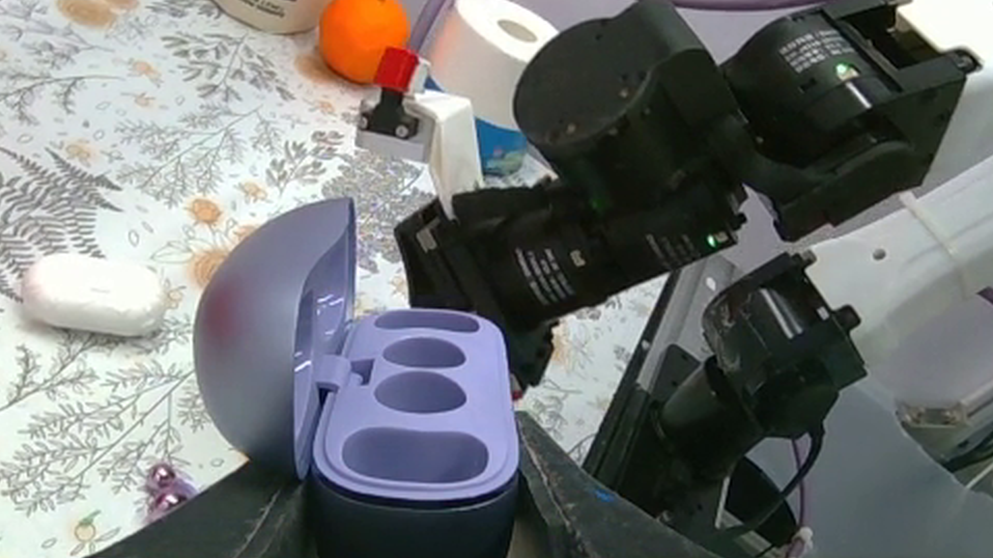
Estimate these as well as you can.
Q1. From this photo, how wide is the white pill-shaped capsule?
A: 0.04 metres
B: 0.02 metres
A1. A

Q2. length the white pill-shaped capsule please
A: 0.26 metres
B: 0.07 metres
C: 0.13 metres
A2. B

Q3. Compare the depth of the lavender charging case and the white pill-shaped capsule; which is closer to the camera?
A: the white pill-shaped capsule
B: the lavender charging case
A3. B

